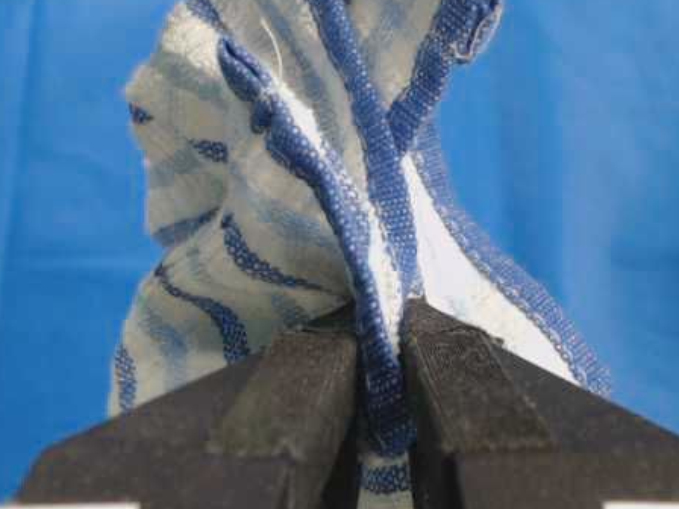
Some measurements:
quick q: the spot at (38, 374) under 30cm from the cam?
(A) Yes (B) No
B
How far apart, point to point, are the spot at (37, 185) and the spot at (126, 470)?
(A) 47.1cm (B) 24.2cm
A
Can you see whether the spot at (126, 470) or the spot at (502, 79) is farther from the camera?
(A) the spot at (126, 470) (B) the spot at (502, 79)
B
